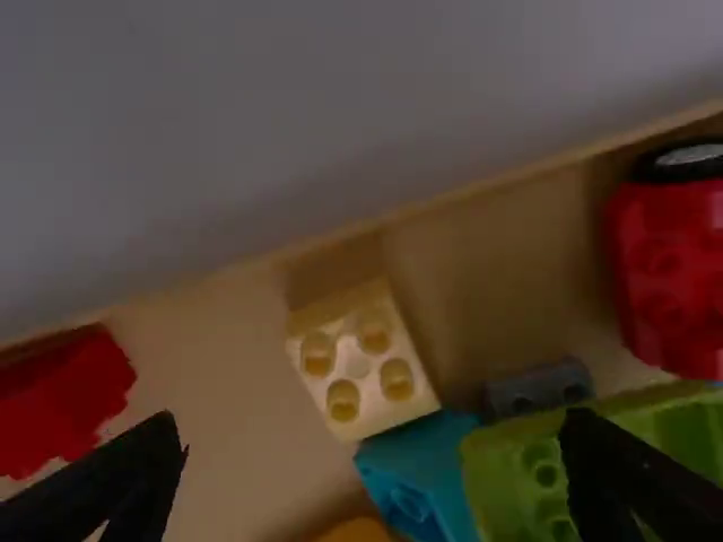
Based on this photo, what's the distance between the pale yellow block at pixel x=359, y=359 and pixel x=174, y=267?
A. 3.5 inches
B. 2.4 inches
B.
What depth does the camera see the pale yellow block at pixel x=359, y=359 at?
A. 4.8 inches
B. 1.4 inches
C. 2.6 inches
A.
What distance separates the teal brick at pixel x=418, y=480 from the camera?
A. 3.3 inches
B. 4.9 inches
B.
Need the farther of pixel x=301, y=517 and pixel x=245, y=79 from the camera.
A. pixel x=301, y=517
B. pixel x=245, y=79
A.
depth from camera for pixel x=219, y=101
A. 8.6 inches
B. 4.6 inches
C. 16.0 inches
B.
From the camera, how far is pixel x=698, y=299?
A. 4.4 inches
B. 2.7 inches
A.
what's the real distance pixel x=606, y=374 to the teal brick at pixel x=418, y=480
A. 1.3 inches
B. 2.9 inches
B.
